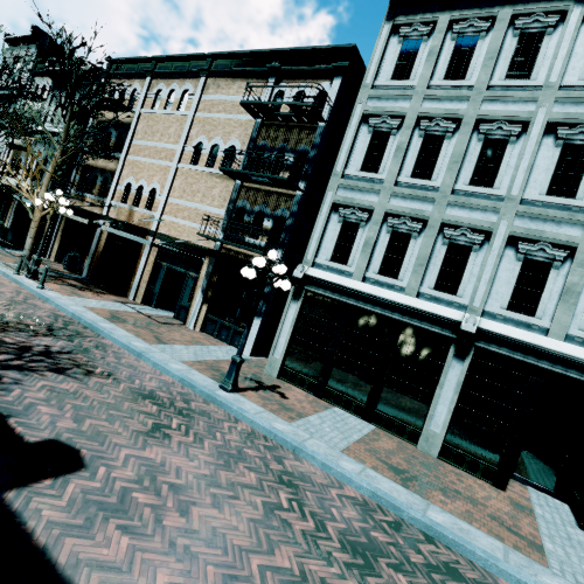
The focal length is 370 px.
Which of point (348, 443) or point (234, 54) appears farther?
point (234, 54)

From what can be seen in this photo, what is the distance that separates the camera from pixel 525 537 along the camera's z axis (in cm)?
716

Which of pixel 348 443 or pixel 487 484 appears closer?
pixel 348 443

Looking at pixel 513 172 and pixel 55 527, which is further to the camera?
pixel 513 172

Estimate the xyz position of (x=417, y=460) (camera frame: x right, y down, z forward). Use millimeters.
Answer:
(2987, 4023, 9184)

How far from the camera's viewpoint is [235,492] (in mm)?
5531

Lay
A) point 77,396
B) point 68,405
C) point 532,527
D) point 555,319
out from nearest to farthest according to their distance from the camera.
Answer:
point 68,405 → point 77,396 → point 532,527 → point 555,319

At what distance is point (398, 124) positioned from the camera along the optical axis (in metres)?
11.5

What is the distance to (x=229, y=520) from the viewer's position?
16.0 ft

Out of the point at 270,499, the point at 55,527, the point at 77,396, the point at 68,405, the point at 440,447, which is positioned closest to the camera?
the point at 55,527

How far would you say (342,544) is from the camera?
17.2 ft

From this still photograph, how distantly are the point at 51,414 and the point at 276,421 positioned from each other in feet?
14.6

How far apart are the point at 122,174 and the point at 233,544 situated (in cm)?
1904

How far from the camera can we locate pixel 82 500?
4.30m

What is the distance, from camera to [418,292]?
421 inches

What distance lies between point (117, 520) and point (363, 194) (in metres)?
10.3

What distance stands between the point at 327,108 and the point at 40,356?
1212 cm

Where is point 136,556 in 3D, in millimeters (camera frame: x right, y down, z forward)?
(-1609, 2715, 3827)

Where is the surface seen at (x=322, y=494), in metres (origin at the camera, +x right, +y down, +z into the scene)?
(0.51, 3.38, 6.35)

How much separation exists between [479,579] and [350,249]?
831 cm

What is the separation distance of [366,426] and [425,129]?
28.6 ft

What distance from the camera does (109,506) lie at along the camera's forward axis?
4.36 m

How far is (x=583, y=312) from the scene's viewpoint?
8.97 metres
